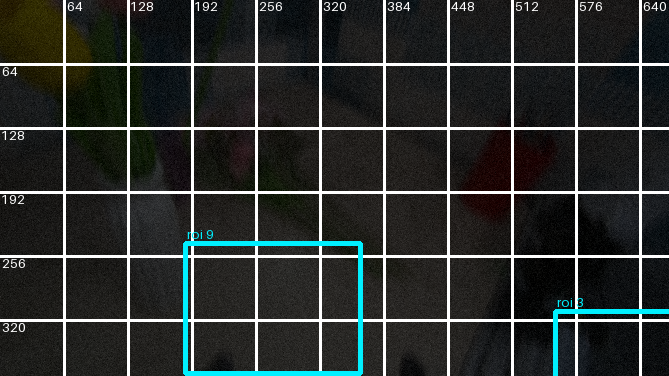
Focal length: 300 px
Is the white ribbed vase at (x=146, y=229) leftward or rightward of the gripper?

left

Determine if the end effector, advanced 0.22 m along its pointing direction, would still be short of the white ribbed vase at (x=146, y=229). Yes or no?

no

